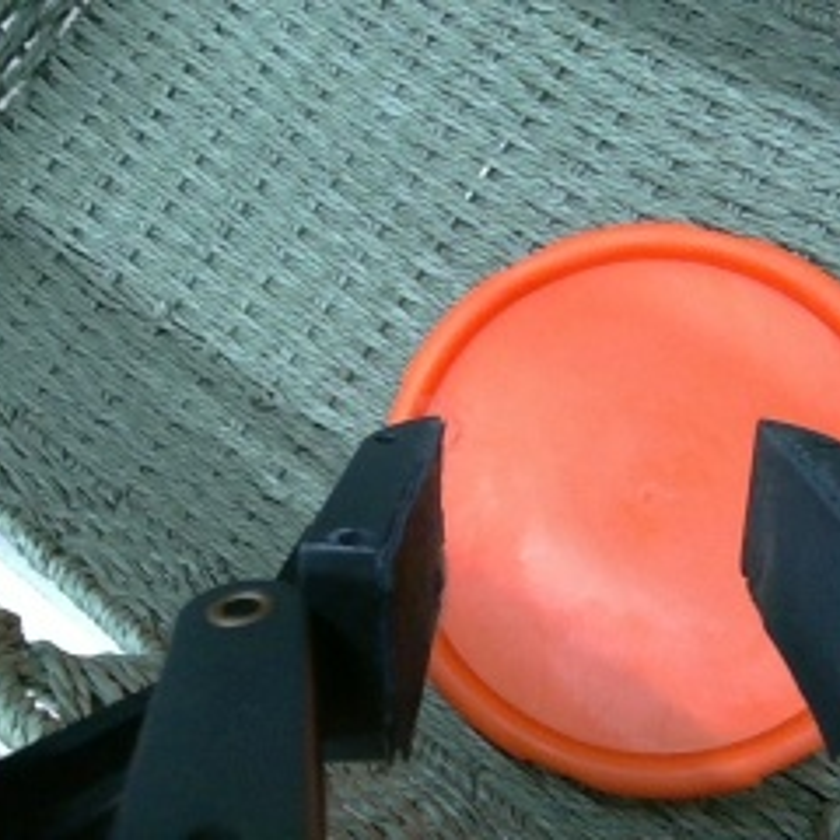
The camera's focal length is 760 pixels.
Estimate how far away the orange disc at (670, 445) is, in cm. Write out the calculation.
Actual span ≈ 15.0 cm
Endpoints: (637, 226), (724, 793)
Apparent span = √((724 - 637)² + (793 - 226)²) = 574 px
Distance from the camera = focal length · actual span / apparent span = 760 · 15.0 / 574 = 19.9 cm
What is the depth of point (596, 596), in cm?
20.2
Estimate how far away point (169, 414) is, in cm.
25.8
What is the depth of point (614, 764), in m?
0.190
